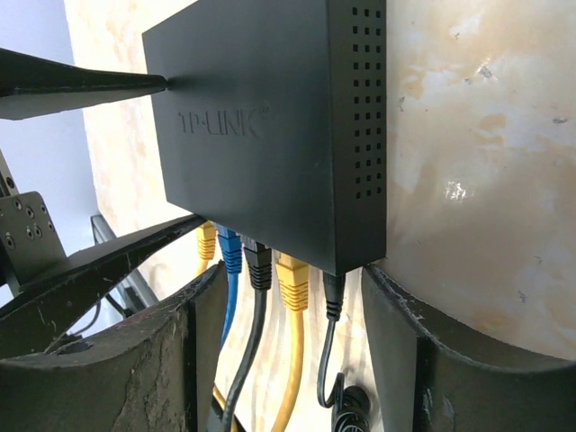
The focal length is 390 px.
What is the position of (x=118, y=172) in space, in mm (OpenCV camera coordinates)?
(-196, -50, 458)

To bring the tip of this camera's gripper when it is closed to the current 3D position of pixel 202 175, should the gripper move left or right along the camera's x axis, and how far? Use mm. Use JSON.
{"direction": "left", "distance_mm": 45}

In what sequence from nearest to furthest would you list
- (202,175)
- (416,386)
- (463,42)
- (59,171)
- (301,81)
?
(416,386) → (463,42) → (301,81) → (202,175) → (59,171)

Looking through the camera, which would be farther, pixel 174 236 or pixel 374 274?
pixel 174 236

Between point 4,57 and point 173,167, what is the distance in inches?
3.69

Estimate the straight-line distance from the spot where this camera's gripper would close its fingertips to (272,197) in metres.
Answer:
0.03

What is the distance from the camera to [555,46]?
8.5cm

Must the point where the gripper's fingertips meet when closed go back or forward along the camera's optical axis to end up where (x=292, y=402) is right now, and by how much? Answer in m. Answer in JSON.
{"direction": "forward", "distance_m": 0.033}

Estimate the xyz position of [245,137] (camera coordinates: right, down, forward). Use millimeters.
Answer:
(-17, -31, 157)

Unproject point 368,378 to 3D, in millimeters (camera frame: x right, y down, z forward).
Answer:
(35, 70, 165)

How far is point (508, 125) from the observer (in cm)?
9.7

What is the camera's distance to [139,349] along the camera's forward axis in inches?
2.87

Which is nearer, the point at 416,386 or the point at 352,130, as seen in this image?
the point at 416,386

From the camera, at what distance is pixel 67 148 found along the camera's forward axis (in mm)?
615

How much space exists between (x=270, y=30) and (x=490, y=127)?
76mm

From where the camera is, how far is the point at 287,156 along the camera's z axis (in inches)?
5.36

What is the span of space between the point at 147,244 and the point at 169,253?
0.18m

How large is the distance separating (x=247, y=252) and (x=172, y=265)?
19.0cm

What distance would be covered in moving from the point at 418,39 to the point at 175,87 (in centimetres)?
13.2

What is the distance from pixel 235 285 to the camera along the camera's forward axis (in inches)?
8.97

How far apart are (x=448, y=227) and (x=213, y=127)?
11.0 centimetres

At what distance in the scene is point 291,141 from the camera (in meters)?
0.13

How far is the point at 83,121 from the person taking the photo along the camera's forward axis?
61.2 centimetres

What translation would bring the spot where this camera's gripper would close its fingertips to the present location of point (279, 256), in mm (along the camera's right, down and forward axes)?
(-6, -3, 23)

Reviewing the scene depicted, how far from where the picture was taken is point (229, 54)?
15.3cm

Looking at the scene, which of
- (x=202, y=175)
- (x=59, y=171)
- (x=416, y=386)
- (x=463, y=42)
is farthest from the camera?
(x=59, y=171)
